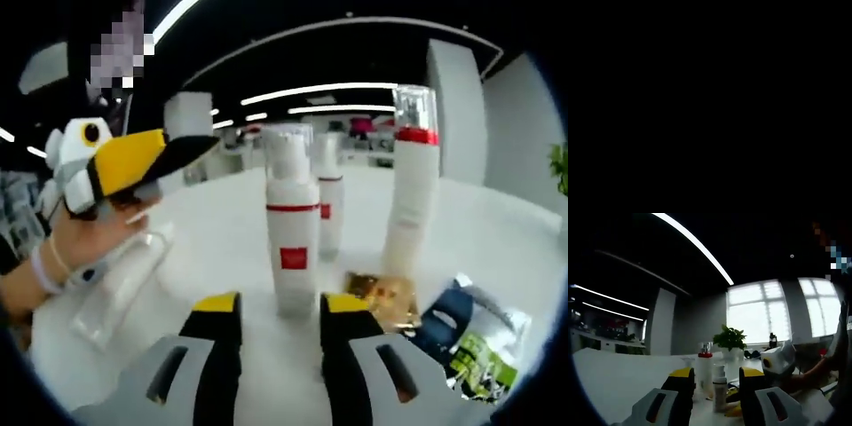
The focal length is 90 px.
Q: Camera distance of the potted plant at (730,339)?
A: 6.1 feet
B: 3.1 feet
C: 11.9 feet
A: B
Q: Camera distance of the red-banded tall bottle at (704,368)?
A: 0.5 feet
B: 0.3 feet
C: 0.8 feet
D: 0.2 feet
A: C
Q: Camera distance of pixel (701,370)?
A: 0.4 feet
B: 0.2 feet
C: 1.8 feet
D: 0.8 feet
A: D
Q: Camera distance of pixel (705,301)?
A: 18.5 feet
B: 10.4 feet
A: B
